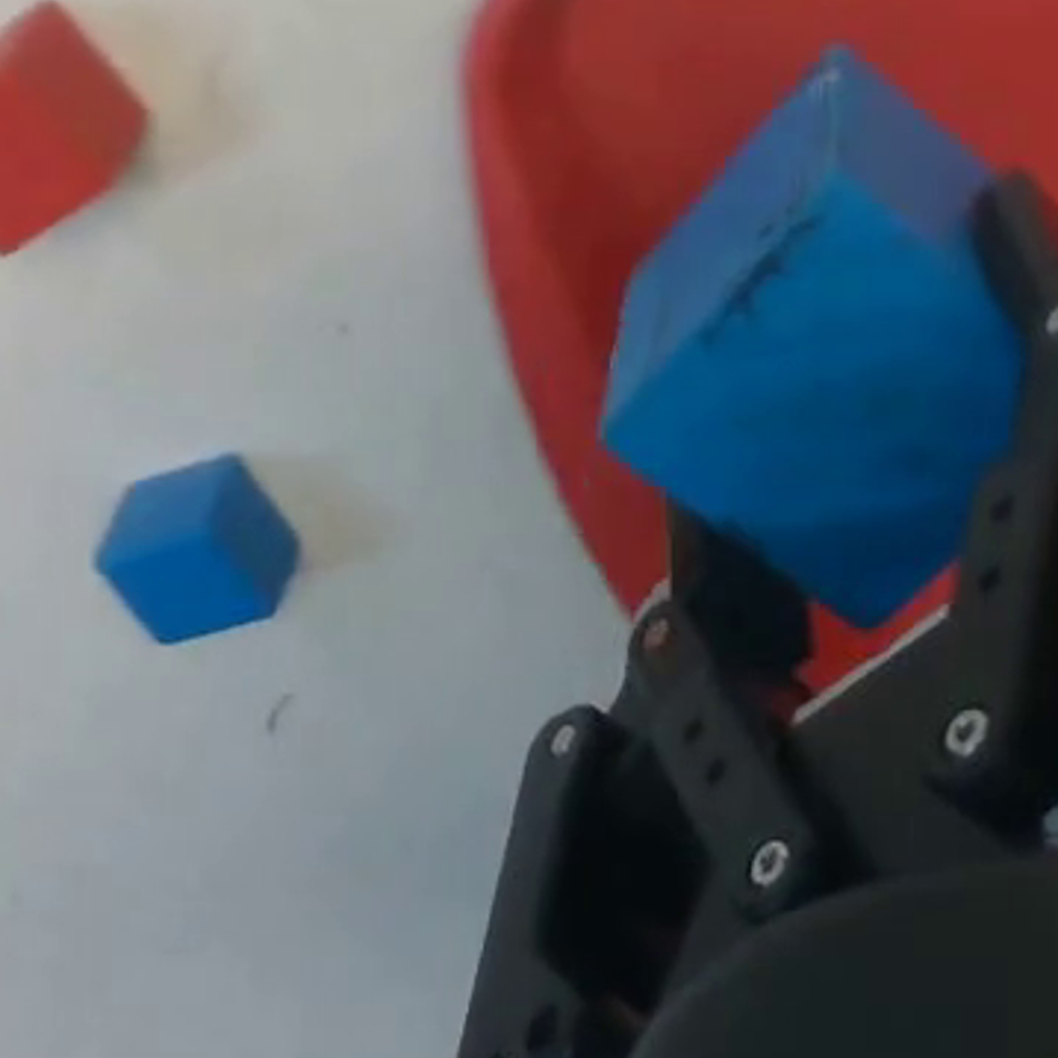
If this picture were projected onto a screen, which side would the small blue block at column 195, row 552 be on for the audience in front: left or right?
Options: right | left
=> left
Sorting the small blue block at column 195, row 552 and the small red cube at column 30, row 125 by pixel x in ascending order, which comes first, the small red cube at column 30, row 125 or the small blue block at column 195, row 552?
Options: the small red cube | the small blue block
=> the small red cube
